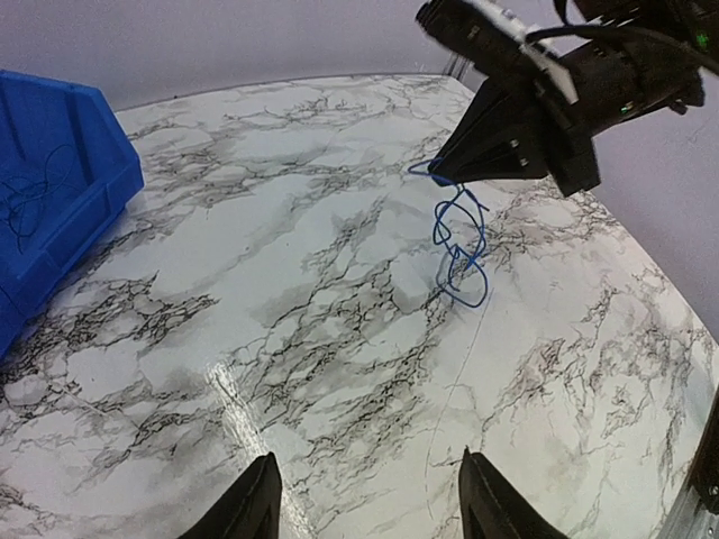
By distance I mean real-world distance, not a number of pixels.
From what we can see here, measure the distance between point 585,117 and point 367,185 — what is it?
0.238 meters

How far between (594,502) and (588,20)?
13.88 inches

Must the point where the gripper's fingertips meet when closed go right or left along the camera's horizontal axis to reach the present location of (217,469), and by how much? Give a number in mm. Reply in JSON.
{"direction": "left", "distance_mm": 91}

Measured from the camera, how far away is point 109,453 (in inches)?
7.17

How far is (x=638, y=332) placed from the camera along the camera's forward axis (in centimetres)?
35.9

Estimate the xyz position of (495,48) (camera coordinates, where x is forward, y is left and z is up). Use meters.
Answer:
(0.152, -0.062, 0.109)

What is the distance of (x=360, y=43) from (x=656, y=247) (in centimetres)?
59.1

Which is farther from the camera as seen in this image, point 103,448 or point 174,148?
point 174,148

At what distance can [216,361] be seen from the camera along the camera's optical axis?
24.0cm

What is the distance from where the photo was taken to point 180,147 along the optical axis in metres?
0.359

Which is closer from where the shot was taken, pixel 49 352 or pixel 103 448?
pixel 103 448

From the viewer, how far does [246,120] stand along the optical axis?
1.351 feet

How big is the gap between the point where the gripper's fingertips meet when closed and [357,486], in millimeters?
143

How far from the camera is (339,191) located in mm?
369

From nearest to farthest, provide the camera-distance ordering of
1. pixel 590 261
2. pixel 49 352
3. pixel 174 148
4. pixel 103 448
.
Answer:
pixel 103 448 → pixel 49 352 → pixel 174 148 → pixel 590 261

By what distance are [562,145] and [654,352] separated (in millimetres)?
315

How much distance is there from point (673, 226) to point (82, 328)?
2.440 feet

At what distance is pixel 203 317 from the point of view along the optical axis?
0.256 meters

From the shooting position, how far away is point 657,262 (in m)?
0.497

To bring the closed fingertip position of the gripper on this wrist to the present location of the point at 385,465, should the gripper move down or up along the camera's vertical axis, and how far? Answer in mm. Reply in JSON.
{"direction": "down", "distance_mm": 68}

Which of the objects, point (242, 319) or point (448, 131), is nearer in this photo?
point (242, 319)

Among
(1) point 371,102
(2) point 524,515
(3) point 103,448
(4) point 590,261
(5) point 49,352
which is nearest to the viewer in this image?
(2) point 524,515

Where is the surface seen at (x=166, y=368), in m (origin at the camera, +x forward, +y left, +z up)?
(0.226, 0.134, -0.062)

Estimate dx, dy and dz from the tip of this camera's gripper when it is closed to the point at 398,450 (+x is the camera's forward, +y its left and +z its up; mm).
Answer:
(140, -20, -62)

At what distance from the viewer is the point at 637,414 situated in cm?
29.0

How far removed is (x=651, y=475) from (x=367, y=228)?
1.193 feet

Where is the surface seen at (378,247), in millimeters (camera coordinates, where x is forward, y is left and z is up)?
(336, -10, 26)
